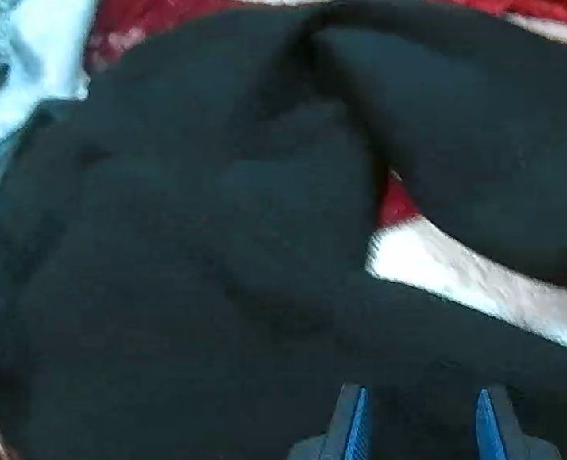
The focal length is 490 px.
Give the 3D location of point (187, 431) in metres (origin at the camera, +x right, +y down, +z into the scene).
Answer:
(-0.033, 0.061, 0.143)

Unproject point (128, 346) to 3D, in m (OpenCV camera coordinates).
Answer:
(-0.058, 0.040, 0.170)

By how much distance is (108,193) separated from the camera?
221mm

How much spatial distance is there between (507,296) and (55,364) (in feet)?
0.570

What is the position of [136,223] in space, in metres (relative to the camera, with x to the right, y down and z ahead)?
(-0.062, -0.004, 0.199)

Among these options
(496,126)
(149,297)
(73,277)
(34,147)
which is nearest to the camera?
(496,126)

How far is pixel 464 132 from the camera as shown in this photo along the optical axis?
0.512ft

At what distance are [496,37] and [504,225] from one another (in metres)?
0.092

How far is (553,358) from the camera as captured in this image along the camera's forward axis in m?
0.110

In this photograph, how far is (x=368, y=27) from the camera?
0.630 ft

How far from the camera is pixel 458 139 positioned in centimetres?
15.6

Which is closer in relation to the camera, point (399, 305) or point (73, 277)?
point (399, 305)

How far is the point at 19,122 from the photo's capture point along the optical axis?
0.423m

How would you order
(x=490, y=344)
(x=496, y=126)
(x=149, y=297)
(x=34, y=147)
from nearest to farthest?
(x=490, y=344)
(x=496, y=126)
(x=149, y=297)
(x=34, y=147)

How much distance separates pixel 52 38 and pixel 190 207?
0.367 meters

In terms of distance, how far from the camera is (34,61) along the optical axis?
429 mm

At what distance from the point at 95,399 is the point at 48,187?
151mm

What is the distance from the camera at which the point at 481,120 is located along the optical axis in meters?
0.156

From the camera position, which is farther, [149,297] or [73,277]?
[73,277]

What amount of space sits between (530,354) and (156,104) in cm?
22.1

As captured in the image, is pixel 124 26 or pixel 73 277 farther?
pixel 124 26

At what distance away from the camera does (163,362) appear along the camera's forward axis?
0.161 m

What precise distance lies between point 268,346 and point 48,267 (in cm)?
12.8
